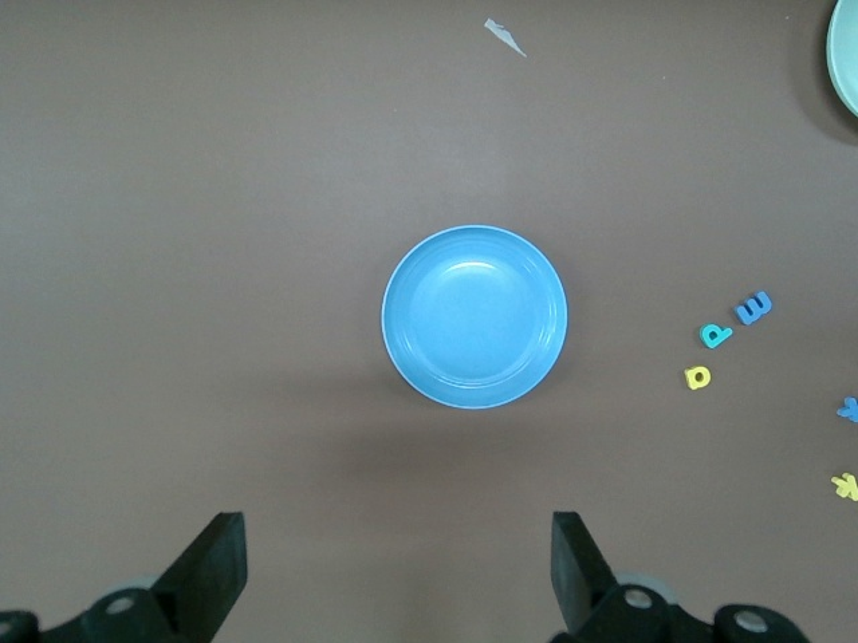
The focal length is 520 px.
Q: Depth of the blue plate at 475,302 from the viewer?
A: 0.568m
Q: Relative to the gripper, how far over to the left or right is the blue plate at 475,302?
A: right: 0.055m
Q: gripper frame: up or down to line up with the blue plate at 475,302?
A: up
